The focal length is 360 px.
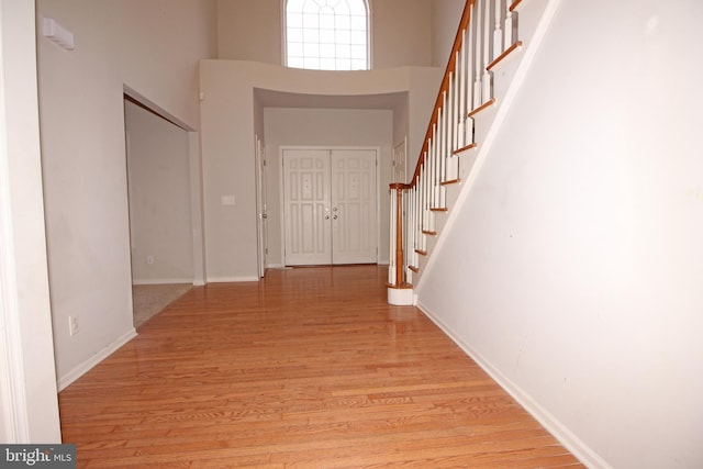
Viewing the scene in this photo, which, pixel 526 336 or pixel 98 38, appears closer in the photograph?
pixel 526 336

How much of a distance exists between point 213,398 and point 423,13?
6286mm

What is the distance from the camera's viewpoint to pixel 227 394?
1978mm

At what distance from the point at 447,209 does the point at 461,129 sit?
561 millimetres

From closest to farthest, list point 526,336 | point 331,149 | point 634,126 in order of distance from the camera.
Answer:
point 634,126
point 526,336
point 331,149

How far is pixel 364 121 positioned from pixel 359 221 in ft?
5.57

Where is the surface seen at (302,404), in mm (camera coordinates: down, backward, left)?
(875, -1872, 251)

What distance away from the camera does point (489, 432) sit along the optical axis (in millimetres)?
1627

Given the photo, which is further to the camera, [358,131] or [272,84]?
[358,131]

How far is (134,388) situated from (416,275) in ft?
7.99

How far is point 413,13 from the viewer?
19.4 ft

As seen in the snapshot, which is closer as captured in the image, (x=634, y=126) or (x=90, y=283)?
(x=634, y=126)

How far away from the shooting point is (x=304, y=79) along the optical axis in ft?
16.4

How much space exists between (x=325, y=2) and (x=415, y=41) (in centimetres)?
157

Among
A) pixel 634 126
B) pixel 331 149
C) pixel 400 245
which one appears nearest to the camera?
pixel 634 126

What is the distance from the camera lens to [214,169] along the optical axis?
4.84 metres

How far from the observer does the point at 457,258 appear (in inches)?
105

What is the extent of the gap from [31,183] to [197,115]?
12.7 ft

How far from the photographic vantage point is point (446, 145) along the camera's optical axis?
2.67 m

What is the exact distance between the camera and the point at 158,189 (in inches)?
195

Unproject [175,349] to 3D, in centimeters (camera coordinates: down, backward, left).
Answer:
(83, -262, 127)

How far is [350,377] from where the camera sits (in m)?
2.17

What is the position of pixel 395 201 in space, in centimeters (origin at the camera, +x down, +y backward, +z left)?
(-33, -363, -44)
